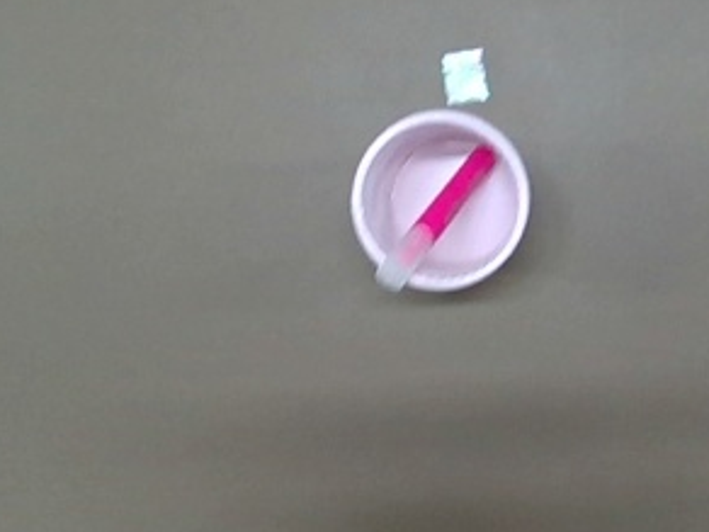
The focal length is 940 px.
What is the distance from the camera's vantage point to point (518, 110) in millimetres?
557

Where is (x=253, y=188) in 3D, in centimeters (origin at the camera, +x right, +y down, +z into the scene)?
(-6.1, -4.8, 58.9)

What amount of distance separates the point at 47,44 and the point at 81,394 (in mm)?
220

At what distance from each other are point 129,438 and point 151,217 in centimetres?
14.1

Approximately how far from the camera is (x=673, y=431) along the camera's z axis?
0.555 meters

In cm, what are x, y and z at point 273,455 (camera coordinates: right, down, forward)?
(-4.9, 11.8, 59.9)

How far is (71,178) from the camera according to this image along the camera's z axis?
0.609 meters

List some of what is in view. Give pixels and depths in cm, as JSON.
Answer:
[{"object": "small white scrap", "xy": [467, 74], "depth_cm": 56.1}]

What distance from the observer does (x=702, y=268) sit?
0.545 metres

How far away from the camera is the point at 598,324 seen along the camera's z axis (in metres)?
0.558

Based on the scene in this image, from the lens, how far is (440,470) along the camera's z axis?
0.581m

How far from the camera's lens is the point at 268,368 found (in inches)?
23.46

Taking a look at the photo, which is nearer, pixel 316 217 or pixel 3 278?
pixel 316 217

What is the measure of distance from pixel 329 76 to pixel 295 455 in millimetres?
235

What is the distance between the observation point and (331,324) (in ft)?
1.926

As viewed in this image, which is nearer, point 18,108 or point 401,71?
point 401,71

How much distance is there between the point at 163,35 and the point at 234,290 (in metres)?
0.162
